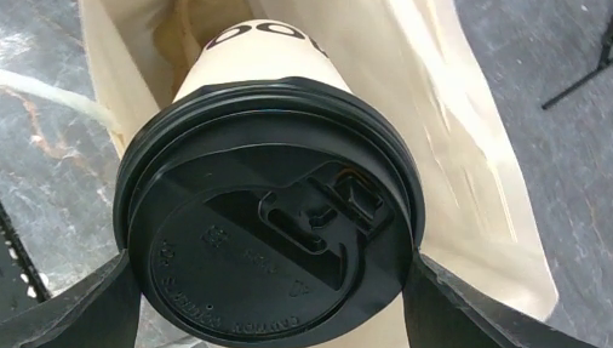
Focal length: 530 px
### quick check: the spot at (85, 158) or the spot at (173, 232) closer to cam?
spot at (173, 232)

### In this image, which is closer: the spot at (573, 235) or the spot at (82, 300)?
spot at (82, 300)

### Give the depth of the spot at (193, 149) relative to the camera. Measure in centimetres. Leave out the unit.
12.3

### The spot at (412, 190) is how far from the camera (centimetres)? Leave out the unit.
13.7

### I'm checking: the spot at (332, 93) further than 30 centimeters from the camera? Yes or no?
No

